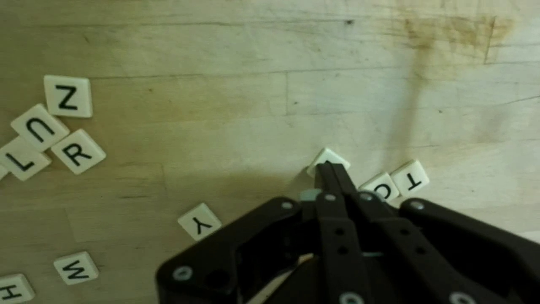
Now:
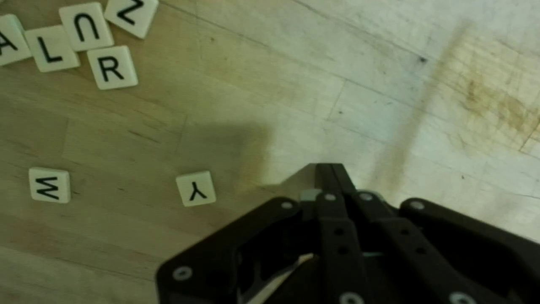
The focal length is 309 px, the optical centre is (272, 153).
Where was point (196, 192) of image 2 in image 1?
[201, 225]
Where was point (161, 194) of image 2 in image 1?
[172, 238]
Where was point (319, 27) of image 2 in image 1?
[238, 37]
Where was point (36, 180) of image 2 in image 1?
[63, 268]
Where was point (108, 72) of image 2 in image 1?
[76, 158]
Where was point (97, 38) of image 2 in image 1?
[52, 133]
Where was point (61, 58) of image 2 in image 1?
[33, 163]
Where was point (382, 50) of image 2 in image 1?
[306, 30]
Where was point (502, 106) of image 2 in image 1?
[447, 30]
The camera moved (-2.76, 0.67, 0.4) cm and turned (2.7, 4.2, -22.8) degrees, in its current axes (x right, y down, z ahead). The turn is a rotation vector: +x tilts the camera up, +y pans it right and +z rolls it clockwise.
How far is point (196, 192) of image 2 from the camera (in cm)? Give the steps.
Match in image 1: (201, 225)
Lens distortion: small
Without the rotation = (201, 225) rotated by (-2.7, -4.2, 22.8) degrees = (150, 203)
Shift in x = 150 − 196 = -46 px
Pixels from centre = 150 − 272 = -122 px
Depth = (focal length × move right − pixels from centre × move ahead) ÷ shift = (309 × (-2.76) − (-122) × 0.4) ÷ (-46) = (-852.84 − (-48.8)) ÷ (-46) = -804.04 ÷ (-46) = 17.5 cm
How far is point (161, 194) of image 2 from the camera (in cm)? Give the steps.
Match in image 1: (172, 238)
Lens distortion: small
Without the rotation = (172, 238) rotated by (-2.7, -4.2, 22.8) degrees = (116, 204)
Shift in x = 116 − 161 = -45 px
Pixels from centre = 116 − 272 = -156 px
Depth = (focal length × move right − pixels from centre × move ahead) ÷ shift = (309 × (-2.76) − (-156) × 0.4) ÷ (-45) = (-852.84 − (-62.4)) ÷ (-45) = -790.44 ÷ (-45) = 17.6 cm
